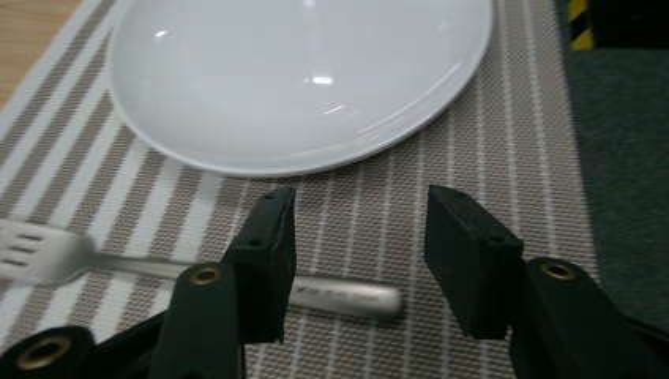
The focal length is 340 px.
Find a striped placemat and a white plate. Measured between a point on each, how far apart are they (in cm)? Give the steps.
Striped placemat: at (89, 183), depth ≈ 16.8 cm
White plate: at (269, 87), depth ≈ 18.1 cm
Gap across the image ≈ 10.0 cm
Depth gap = 18.1 - 16.8 = 1.3 cm
Straight-line distance = √(gap across the image² + depth gap²) = √(10.0² + 1.3²) = 10.1 cm
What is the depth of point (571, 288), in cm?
6.1
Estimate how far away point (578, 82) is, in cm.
90.8
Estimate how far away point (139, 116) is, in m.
0.164
